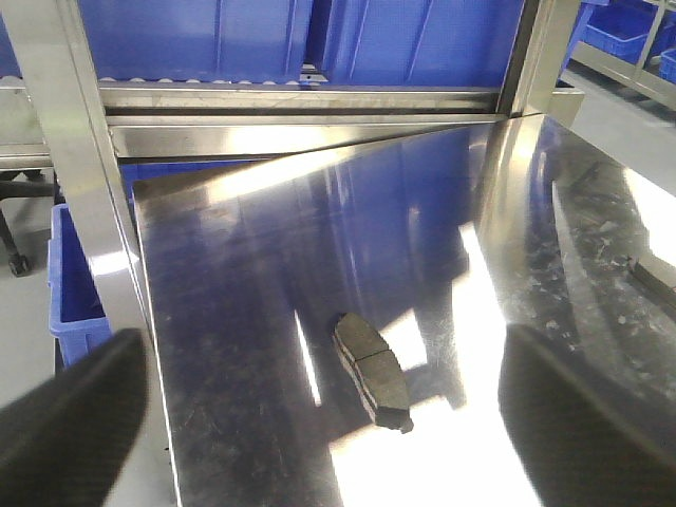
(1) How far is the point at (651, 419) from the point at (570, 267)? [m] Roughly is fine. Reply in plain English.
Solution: They're about 0.50 m apart.
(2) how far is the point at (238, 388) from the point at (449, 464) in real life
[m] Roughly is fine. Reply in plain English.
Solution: Roughly 0.16 m.
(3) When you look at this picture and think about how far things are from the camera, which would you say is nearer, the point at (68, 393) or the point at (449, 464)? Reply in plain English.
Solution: The nearer one is the point at (68, 393).
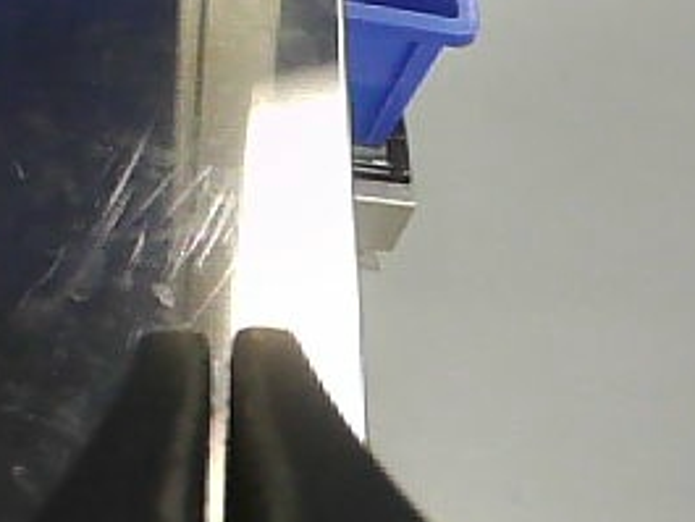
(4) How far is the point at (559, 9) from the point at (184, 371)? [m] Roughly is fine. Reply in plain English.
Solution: They're about 1.48 m apart.
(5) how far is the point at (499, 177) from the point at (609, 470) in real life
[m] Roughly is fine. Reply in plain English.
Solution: Roughly 0.32 m.
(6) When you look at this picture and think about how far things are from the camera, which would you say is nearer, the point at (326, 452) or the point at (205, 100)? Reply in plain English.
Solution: The nearer one is the point at (326, 452).
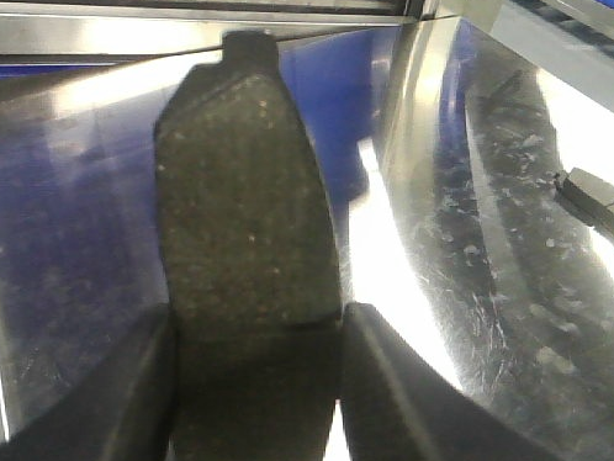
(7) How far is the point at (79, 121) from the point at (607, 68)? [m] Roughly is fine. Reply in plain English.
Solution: They're about 2.84 m apart.
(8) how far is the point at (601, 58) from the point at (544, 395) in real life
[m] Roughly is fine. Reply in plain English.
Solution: Roughly 2.93 m.
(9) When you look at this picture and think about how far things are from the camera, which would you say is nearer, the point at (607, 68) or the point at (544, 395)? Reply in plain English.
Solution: The nearer one is the point at (544, 395).
